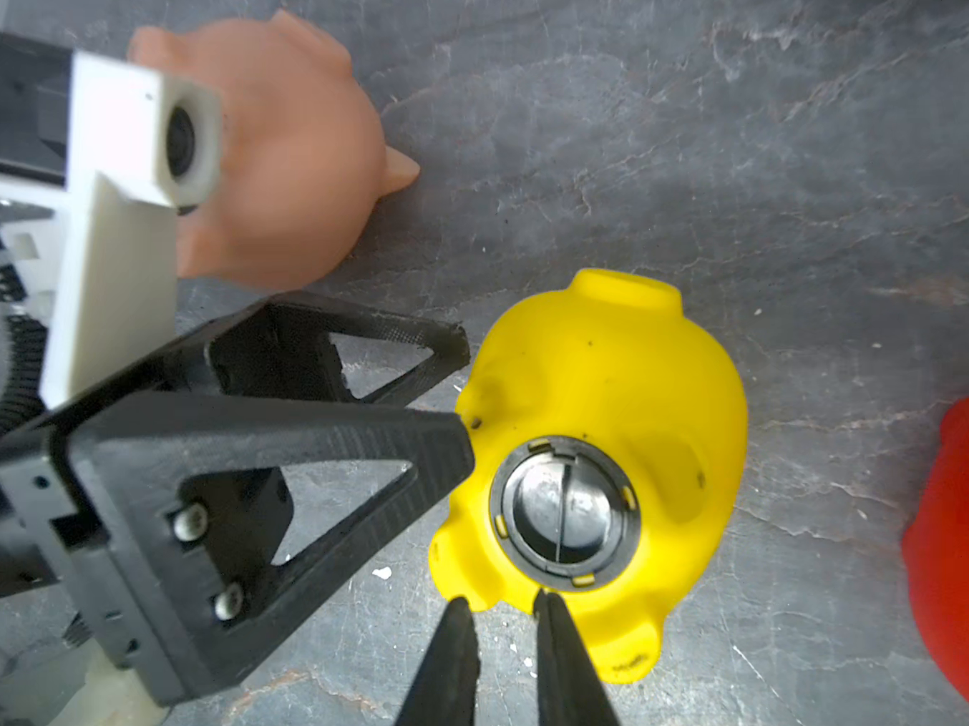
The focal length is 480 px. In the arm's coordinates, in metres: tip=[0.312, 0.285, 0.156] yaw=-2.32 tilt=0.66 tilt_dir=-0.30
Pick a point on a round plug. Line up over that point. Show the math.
Round plug: pixel (563, 508)
Going straight down, the gripper lands at: (564, 542)
Gap right in the image ≈ 0.000 m
Gap up in the image ≈ 0.010 m
Image right, in the arm's axes = (cos(yaw), sin(yaw)) = (cos(-2.32), sin(-2.32)) = (-0.681, -0.732)
Image up, in the arm's axes = (-sin(yaw), cos(yaw)) = (0.732, -0.681)
Move = gap right · image right + gap up · image up = 0.000 · (-0.681, -0.732) + 0.010 · (0.732, -0.681) = (0.007, -0.007) m
Target = tip + move = (0.312, 0.285) + (0.007, -0.007) = (0.319, 0.278) m
Length of the move = √(0.007² + (-0.007)²) = 0.010 m
Lined up to begin with (within 0.02 m)? 0.010 < 0.02, so yes
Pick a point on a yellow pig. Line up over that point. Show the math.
Yellow pig: pixel (605, 438)
Going straight down, the gripper lands at: (564, 542)
Gap right in the image ≈ 0.014 m
Gap up in the image ≈ 0.031 m
Image right, in the arm's axes = (cos(yaw), sin(yaw)) = (cos(-2.32), sin(-2.32)) = (-0.681, -0.732)
Image up, in the arm's axes = (-sin(yaw), cos(yaw)) = (0.732, -0.681)
Move = gap right · image right + gap up · image up = 0.014 · (-0.681, -0.732) + 0.031 · (0.732, -0.681) = (0.013, -0.031) m
Target = tip + move = (0.312, 0.285) + (0.013, -0.031) = (0.325, 0.254) m
Length of the move = √(0.013² + (-0.031)²) = 0.034 m
Lined up to begin with (within 0.02 m)? 0.034 ≥ 0.02, so no
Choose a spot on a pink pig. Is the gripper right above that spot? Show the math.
Pink pig: pixel (291, 155)
Going straight down, the gripper lands at: (564, 542)
Gap right in the image ≈ -0.113 m
Gap up in the image ≈ 0.134 m
Image right, in the arm's axes = (cos(yaw), sin(yaw)) = (cos(-2.32), sin(-2.32)) = (-0.681, -0.732)
Image up, in the arm's axes = (-sin(yaw), cos(yaw)) = (0.732, -0.681)
Move = gap right · image right + gap up · image up = -0.113 · (-0.681, -0.732) + 0.134 · (0.732, -0.681) = (0.175, -0.009) m
Target = tip + move = (0.312, 0.285) + (0.175, -0.009) = (0.487, 0.276) m
Length of the move = √(0.175² + (-0.009)²) = 0.175 m
Lined up (within 0.02 m)? 0.175 ≥ 0.02, so no
